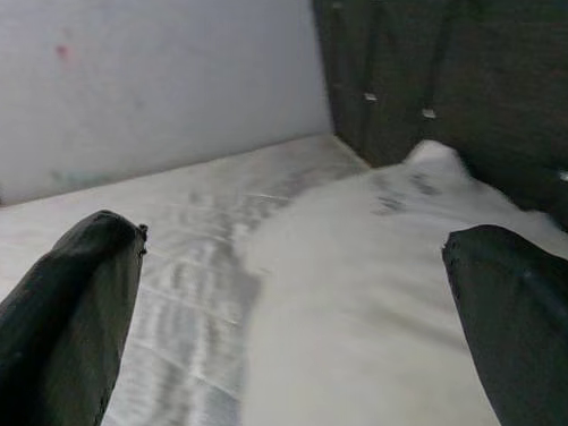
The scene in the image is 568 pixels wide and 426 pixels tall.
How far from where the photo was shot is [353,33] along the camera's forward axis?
944 millimetres

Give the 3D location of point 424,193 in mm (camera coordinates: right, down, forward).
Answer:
(140, -19, 467)

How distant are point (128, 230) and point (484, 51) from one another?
509 millimetres

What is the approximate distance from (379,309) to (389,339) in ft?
0.091

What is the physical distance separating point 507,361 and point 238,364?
0.493 m

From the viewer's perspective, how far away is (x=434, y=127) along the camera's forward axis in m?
0.661

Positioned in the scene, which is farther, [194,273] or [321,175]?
[321,175]

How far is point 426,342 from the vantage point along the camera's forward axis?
279mm

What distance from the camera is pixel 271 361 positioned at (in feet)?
1.138

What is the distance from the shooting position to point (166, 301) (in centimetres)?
69.5

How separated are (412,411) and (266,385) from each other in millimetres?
120

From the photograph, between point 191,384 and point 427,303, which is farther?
point 191,384

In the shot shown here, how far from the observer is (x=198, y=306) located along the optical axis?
0.670 m

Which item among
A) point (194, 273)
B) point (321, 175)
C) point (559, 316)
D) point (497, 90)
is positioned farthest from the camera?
point (321, 175)

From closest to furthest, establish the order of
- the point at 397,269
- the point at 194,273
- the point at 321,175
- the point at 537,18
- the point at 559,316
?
1. the point at 559,316
2. the point at 397,269
3. the point at 537,18
4. the point at 194,273
5. the point at 321,175

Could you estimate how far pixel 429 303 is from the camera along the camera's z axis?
30.5 cm

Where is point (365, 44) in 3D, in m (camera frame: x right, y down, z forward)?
(0.154, -0.317, 0.880)

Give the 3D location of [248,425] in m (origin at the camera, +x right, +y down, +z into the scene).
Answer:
(-0.026, 0.157, 0.338)

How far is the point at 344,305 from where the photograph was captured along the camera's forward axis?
33.9cm

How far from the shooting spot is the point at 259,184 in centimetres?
108.9

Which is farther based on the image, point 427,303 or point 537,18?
point 537,18

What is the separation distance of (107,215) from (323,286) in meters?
0.291

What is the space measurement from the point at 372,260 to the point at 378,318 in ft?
0.220
